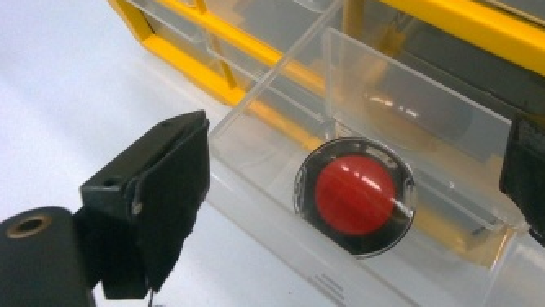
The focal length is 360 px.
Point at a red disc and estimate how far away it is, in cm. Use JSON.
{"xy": [354, 186], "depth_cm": 17.4}
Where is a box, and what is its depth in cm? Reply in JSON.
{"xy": [255, 2], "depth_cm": 20.2}
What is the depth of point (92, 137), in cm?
34.3
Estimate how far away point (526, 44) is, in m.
0.115
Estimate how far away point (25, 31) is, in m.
0.418
